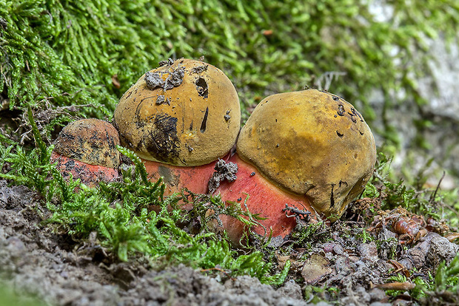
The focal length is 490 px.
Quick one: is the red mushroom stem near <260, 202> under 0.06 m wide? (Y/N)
Y
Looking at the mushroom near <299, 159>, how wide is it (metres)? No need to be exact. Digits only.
0.04
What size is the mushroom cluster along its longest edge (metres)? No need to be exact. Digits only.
0.09
